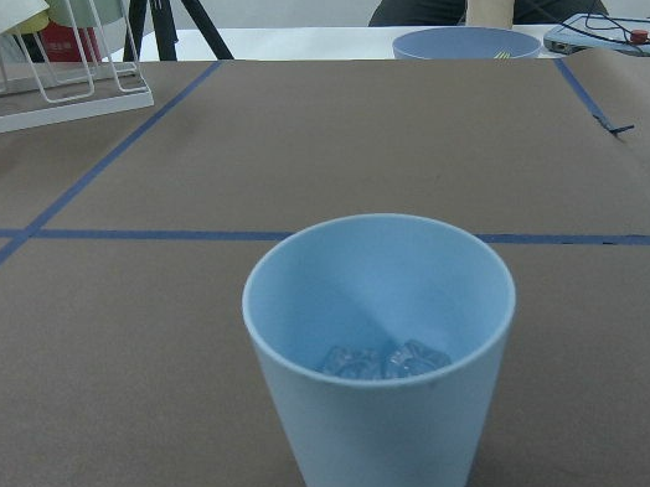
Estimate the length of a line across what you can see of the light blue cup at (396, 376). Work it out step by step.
Actual span ≈ 6.7 cm
Endpoints: (251, 337), (488, 402)
Apparent span = √((488 − 251)² + (402 − 337)²) = 246 px
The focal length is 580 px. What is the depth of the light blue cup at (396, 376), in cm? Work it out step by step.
Distance = focal length × actual span ÷ apparent span = 580 × 6.7 ÷ 246 = 15.8 cm
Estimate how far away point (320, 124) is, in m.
0.514
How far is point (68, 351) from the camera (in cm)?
27.0
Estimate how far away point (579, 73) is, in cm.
61.7
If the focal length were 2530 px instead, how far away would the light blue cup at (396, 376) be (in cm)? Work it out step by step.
Distance = focal length × actual span ÷ apparent span = 2530 × 6.7 ÷ 246 = 68.9 cm
